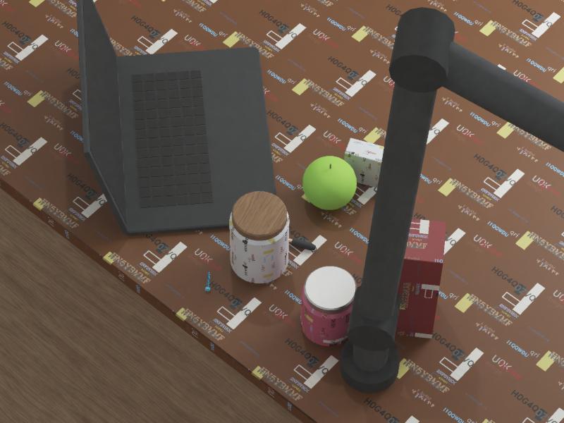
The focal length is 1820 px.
(1) From where this photo was taken, how far away is the jar near [259, 237]? I need it in centimetres. Reply in plain English.
Solution: 262 centimeters, roughly.
(2) How far away does the box near [421, 278] sit from the point where this was shot? I need it in centimetres. Reply in plain English.
Solution: Somewhere near 255 centimeters.
(3) Estimate the camera's range to the point at [264, 99]. I need it in centimetres. Reply in plain English.
Solution: That's 291 centimeters.
(4) Which is farther from the spot the photo was taken from, the point at [225, 67] or the point at [553, 119]? Reply in plain English.
Solution: The point at [225, 67] is further away.
(5) Tell me how far into the scene the point at [56, 385] sits, measured from the camera. I need it in centimetres. Reply in plain English.
Solution: 352 centimeters, roughly.
(6) What is the true 3D distance from the box near [421, 278] to the laptop near [172, 131]? I need it in centimetres. Reply in plain English.
Solution: I'd say 54 centimeters.
(7) Could you work out the distance between the point at [56, 385] and the jar near [259, 237]? I need it in centimetres. Reply in plain English.
Solution: I'd say 103 centimeters.
